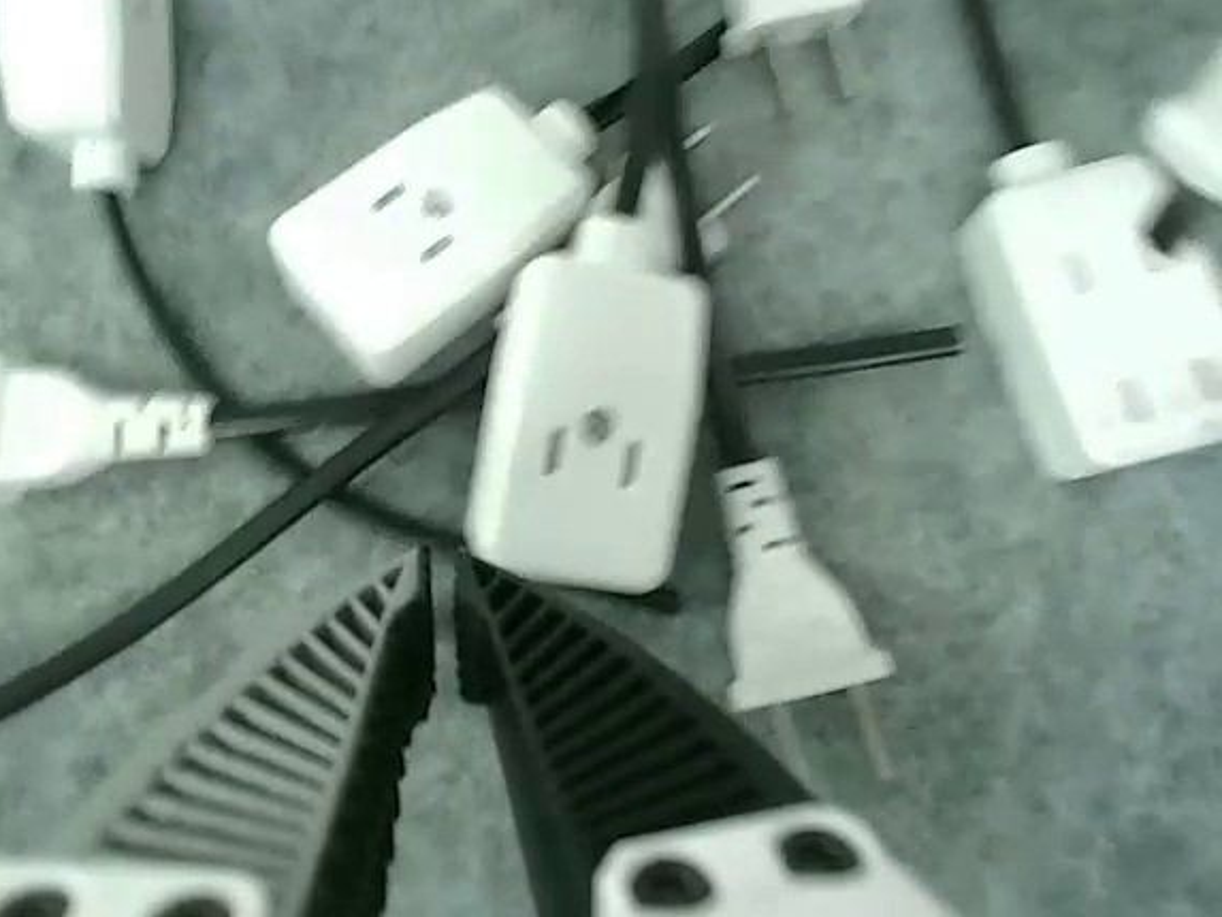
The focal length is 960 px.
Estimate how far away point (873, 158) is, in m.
0.181
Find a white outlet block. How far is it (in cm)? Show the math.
Pixel: (1101, 325)
Endpoints: (1054, 145), (1144, 461)
Size in pixels = √((1144 − 1054)² + (461 − 145)²) = 329 px
Real size ≈ 5.7 cm
Depth = focal length × real size / size in pixels = 960 × 5.7 / 329 = 16.6 cm
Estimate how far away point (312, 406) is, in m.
0.167
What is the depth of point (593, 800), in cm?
8.2
